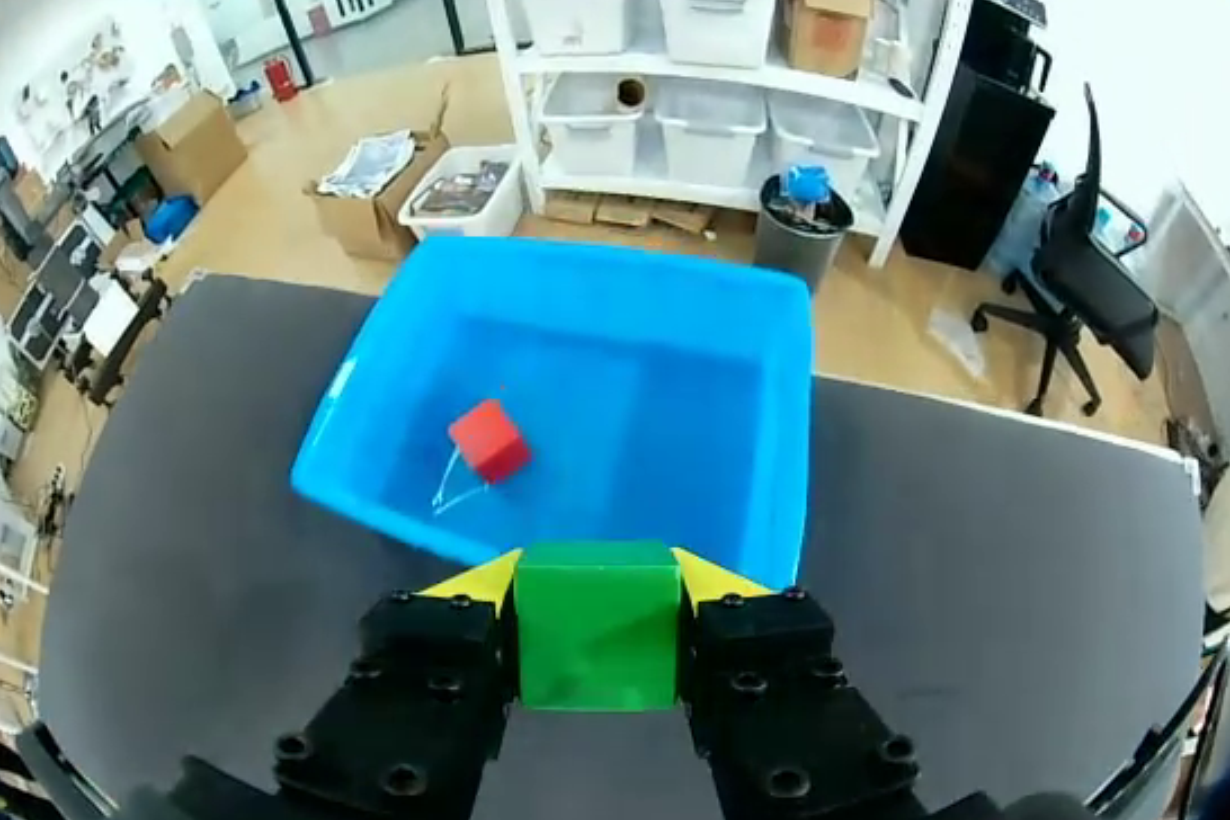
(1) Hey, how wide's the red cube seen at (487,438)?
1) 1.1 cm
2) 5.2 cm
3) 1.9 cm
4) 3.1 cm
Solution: 4
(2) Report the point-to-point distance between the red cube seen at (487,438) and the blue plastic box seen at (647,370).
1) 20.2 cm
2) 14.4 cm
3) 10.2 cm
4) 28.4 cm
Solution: 3
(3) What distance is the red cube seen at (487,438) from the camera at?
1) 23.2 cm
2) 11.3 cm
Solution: 1
